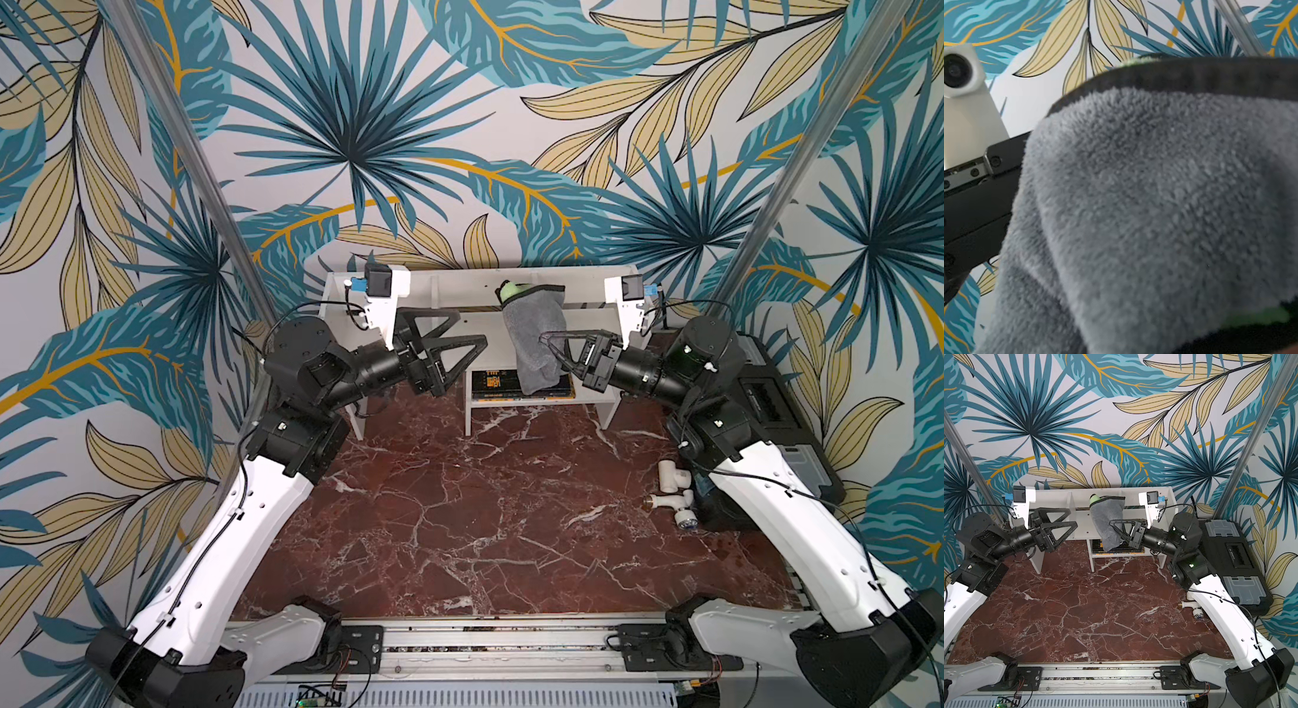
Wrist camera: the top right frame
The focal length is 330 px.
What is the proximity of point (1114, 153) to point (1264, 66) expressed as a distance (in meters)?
0.04

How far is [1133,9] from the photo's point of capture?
693 millimetres

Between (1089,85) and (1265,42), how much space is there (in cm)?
79.7

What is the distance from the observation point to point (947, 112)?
231 mm

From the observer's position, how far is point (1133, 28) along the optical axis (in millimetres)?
705

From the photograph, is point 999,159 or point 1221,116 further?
point 999,159

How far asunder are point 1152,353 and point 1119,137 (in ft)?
0.14

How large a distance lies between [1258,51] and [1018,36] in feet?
1.82

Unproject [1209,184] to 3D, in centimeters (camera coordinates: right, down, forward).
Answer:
(1.9, 0.1, 7.0)

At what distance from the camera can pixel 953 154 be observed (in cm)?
23.9

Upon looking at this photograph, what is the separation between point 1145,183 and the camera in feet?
0.24

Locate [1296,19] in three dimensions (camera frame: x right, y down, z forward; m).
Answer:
(0.355, -0.296, 0.610)

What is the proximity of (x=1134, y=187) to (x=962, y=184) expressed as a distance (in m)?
0.20

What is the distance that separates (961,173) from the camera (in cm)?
23.4

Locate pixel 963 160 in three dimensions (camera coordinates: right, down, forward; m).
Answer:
(-0.112, -0.012, 0.242)

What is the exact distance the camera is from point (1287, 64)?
0.07m

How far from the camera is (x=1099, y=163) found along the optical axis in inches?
3.10

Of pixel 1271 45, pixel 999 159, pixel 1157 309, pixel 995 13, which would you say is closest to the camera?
pixel 1157 309

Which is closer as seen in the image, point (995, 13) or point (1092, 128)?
point (1092, 128)

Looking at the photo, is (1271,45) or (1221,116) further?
(1271,45)

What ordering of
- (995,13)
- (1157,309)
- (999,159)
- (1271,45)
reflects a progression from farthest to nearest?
(1271,45) → (995,13) → (999,159) → (1157,309)

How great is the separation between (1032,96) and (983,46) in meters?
0.13

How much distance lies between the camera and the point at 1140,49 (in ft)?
2.36
